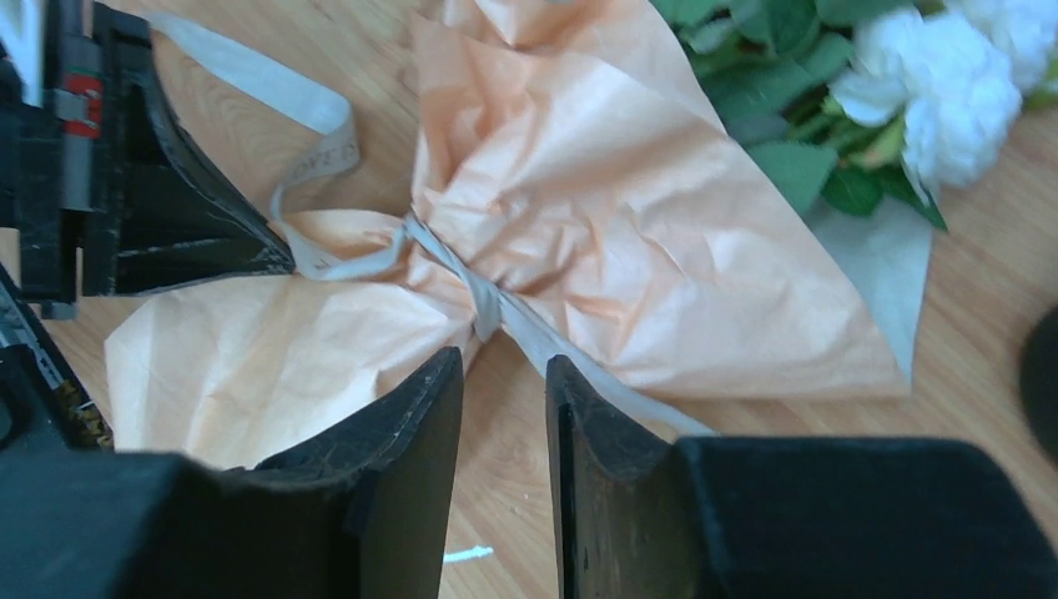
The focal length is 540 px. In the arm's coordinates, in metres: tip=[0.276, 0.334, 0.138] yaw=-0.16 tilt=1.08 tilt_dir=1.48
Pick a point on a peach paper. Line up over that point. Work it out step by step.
Peach paper: pixel (593, 196)
Where the gripper would land: (545, 381)
Offset right in the picture ≈ 0.026 m
Offset up in the picture ≈ 0.070 m
Picture right, in the arm's axes = (cos(yaw), sin(yaw)) = (cos(-0.16), sin(-0.16)) = (0.987, -0.159)
Picture up, in the arm's axes = (-sin(yaw), cos(yaw)) = (0.159, 0.987)
Move = offset right * picture right + offset up * picture up = 0.026 * (0.987, -0.159) + 0.070 * (0.159, 0.987) = (0.037, 0.065) m
New position = tip + move = (0.276, 0.334) + (0.037, 0.065) = (0.313, 0.399) m
Distance to move = sqrt(0.037^2 + 0.065^2) = 0.075 m
Lined up already (within 0.02 m)? 0.075 >= 0.02, so no
